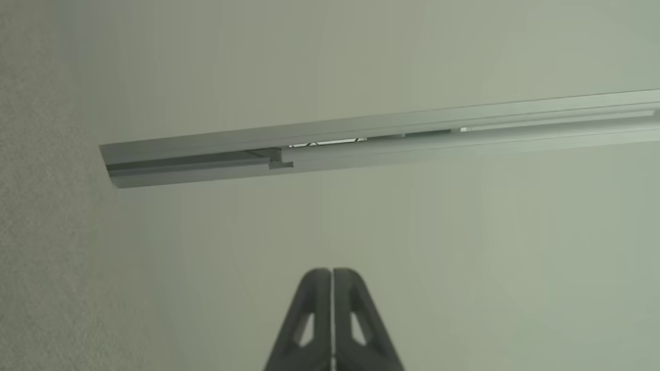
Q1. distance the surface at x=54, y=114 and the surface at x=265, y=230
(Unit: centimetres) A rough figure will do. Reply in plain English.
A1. In the real scene, the surface at x=54, y=114 and the surface at x=265, y=230 are separated by 47 centimetres, point to point.

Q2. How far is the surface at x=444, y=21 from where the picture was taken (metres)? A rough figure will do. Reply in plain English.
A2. From where the picture was taken, the surface at x=444, y=21 is about 0.66 metres away.

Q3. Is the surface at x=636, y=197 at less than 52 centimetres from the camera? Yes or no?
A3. no

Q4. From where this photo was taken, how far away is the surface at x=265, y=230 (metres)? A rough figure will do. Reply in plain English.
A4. The estimated depth of the surface at x=265, y=230 from the camera is 0.77 metres.

